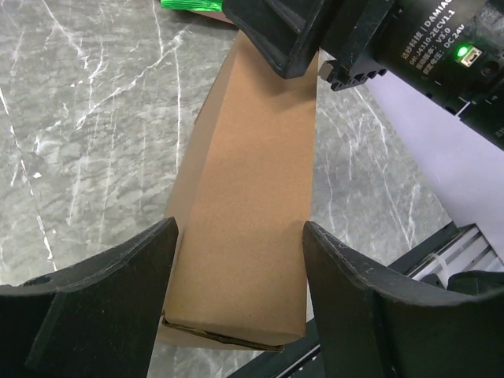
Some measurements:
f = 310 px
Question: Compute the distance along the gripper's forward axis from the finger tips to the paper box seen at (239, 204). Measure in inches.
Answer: 0.4 inches

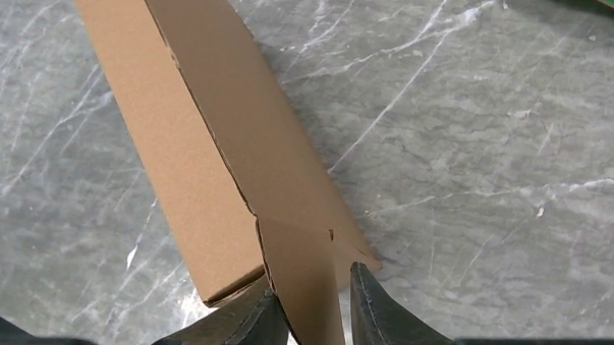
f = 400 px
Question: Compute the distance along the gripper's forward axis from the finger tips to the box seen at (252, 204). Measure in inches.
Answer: 0.9 inches

